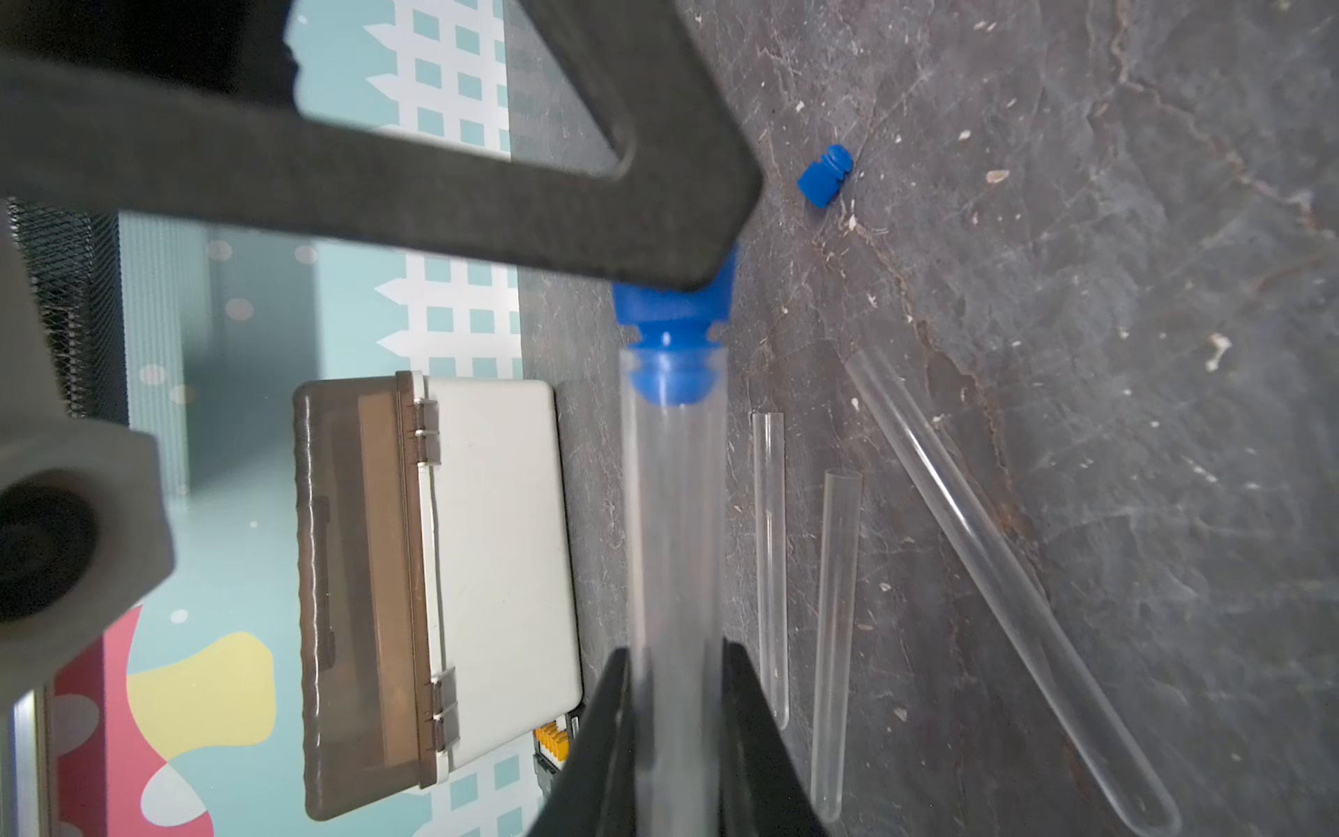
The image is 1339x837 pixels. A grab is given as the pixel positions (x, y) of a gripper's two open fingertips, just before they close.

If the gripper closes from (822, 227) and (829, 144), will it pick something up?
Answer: No

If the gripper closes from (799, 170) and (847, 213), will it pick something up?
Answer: Yes

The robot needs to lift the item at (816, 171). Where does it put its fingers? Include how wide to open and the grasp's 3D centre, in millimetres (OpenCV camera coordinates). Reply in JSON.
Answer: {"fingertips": [[806, 162], [856, 192]], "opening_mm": 33, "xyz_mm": [66, -93, 202]}

